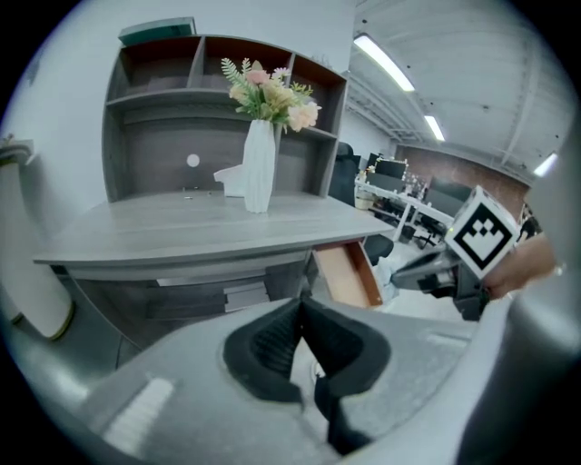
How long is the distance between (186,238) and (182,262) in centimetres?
5.0

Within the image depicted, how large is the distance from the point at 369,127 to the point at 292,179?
451.8cm

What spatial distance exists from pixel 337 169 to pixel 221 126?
89.2 cm

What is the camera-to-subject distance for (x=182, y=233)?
0.199m

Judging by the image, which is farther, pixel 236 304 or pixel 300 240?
pixel 236 304

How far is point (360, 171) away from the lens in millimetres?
2834

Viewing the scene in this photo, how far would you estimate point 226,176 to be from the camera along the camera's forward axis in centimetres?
38.6

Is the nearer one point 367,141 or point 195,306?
point 195,306

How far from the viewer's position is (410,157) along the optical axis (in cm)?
363.5

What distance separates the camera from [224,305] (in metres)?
0.508

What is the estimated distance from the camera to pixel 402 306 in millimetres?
918

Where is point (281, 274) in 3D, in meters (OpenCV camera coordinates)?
(-0.051, 0.163, 0.492)

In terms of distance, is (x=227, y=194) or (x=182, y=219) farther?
(x=227, y=194)

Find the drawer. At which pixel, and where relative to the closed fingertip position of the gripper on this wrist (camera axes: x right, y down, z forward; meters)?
[345,273], offset (0.149, 0.084, 0.300)

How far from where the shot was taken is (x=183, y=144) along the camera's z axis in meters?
0.380

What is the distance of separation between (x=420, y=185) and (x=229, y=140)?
105.54 inches

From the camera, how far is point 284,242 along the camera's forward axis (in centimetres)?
23.1

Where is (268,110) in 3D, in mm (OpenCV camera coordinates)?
(-54, -237, 216)
